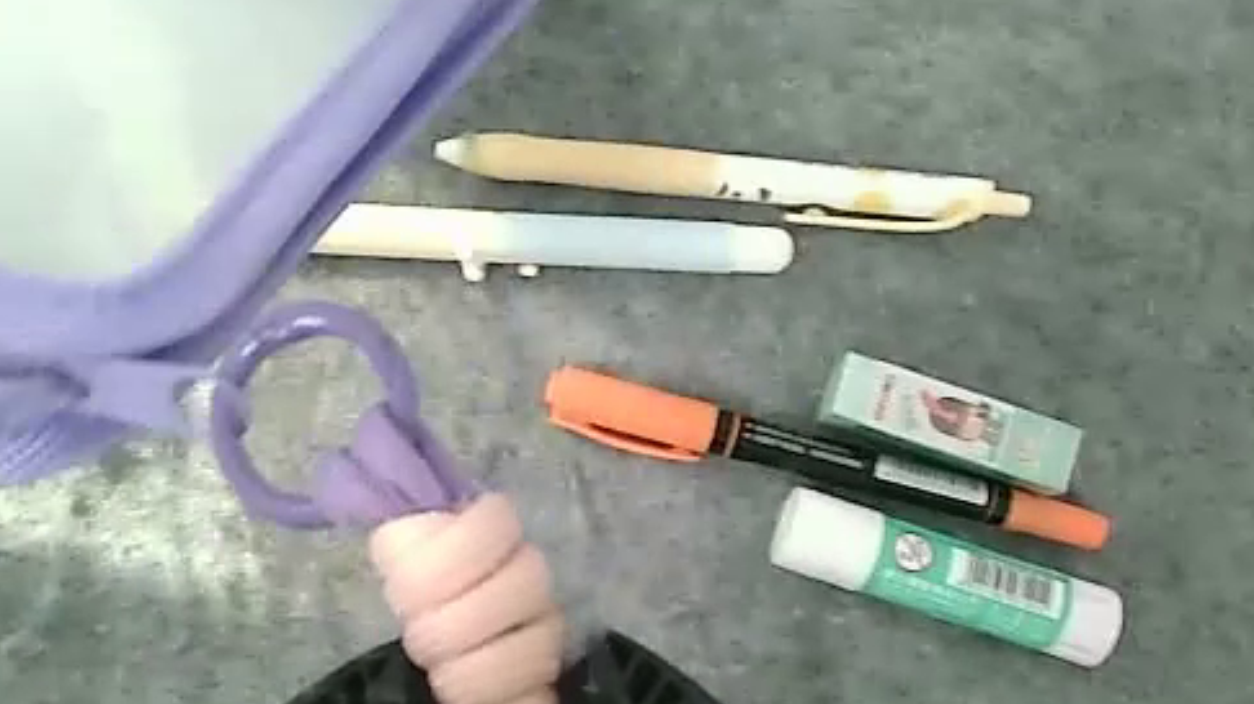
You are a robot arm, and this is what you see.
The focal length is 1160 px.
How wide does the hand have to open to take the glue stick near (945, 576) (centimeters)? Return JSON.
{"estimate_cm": 2}
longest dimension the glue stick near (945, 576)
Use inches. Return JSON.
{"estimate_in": 3}
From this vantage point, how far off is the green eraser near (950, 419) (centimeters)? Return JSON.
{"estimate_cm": 27}
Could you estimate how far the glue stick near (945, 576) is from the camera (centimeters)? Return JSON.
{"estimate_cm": 27}
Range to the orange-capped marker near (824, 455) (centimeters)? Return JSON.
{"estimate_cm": 28}
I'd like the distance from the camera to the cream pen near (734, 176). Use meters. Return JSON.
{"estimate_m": 0.28}
